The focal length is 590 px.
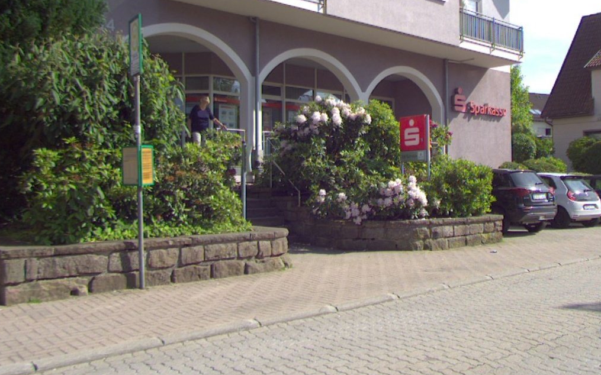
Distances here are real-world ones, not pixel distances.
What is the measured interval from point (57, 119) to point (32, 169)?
2.91ft

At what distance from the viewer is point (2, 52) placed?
29.1ft

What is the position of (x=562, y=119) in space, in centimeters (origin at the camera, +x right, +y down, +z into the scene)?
(1406, -353, 3069)

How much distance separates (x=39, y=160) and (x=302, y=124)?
18.6 feet

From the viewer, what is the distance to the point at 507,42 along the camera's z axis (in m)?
20.2

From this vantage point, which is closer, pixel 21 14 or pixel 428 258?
pixel 21 14

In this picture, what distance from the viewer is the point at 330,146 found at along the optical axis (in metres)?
12.5

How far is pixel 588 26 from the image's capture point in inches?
1309

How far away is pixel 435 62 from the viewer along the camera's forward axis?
20.0 metres

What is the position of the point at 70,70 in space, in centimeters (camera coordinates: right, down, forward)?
(-315, -155, 822)

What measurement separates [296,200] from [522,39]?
1281 cm

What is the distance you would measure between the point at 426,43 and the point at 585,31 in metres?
20.0

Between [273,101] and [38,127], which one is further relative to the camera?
[273,101]

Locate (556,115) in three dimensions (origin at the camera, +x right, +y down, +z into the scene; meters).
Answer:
(14.08, -3.84, 31.44)

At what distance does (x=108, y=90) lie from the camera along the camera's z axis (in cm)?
796

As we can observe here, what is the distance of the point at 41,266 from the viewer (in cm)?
667

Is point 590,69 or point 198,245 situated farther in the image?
point 590,69

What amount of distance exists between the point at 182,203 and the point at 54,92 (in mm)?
2160

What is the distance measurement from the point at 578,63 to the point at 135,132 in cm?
3029

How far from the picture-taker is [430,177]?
490 inches

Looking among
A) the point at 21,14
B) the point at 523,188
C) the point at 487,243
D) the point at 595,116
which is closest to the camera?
the point at 21,14

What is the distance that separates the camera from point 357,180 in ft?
38.4

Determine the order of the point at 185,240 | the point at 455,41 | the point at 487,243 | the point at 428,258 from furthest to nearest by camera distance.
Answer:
1. the point at 455,41
2. the point at 487,243
3. the point at 428,258
4. the point at 185,240
